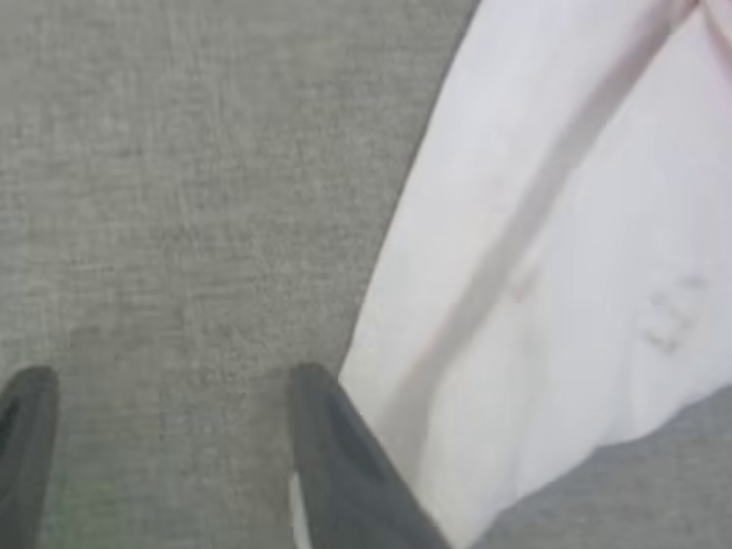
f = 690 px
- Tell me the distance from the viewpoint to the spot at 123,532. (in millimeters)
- About 107 millimeters.
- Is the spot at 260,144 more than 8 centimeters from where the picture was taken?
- Yep.
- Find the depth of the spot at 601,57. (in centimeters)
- The spot at 601,57 sits about 15.2 centimeters away.
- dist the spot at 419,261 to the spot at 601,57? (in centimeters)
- I'd say 5.6 centimeters.
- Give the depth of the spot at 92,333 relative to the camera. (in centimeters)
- About 11.4 centimeters.
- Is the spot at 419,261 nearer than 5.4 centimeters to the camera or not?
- Nope.
